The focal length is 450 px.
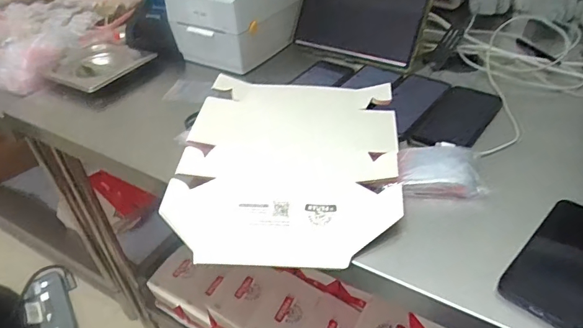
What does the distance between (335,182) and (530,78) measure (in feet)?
1.34

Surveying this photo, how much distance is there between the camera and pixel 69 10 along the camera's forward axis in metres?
1.12

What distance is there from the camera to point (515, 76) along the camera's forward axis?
75.8 cm

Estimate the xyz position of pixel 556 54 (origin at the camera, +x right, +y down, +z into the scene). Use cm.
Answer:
(43.1, -17.7, 72.9)

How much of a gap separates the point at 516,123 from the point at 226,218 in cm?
42.0

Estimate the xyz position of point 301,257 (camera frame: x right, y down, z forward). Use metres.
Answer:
(0.011, 0.102, 0.489)

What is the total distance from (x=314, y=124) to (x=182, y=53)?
35.7 cm

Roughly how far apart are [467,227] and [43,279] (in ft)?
1.91

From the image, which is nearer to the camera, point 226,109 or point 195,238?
point 195,238

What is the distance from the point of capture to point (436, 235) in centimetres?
51.5

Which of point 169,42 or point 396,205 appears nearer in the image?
point 396,205

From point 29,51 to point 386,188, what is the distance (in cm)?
72.2

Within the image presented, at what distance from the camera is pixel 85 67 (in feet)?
2.82

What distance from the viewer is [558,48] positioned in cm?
72.1

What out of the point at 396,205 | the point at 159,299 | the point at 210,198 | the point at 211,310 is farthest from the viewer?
the point at 159,299

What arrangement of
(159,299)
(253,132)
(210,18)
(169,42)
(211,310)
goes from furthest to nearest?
(159,299) → (211,310) → (169,42) → (210,18) → (253,132)

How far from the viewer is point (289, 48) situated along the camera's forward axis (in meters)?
0.88

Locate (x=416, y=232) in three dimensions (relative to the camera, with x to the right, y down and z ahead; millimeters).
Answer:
(147, 80, 528)

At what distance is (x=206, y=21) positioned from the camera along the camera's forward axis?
76.9 centimetres

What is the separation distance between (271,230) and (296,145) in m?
0.15

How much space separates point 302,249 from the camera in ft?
1.62

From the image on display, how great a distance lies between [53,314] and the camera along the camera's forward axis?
62.2 cm

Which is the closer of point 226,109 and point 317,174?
point 317,174
